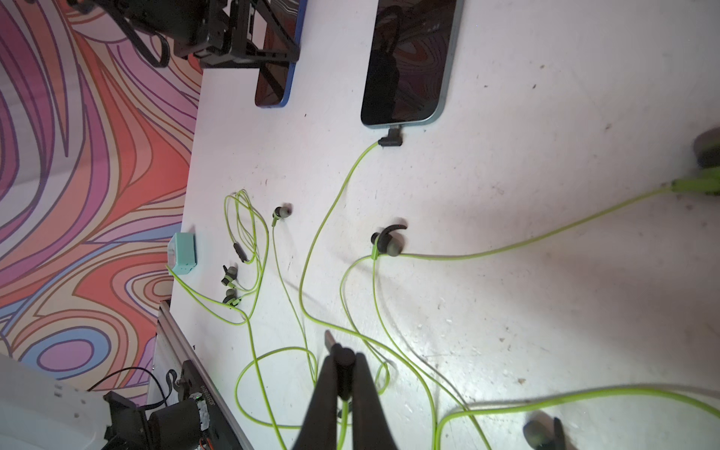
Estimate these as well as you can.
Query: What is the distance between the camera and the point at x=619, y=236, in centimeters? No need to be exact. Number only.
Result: 12
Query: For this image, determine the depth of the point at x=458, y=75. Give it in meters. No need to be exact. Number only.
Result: 0.18
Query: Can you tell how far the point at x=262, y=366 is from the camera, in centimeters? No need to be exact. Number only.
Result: 30
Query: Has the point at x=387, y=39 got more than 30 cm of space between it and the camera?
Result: no
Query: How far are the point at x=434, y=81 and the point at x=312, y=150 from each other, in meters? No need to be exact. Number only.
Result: 0.14
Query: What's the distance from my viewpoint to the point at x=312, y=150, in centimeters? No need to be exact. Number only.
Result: 27
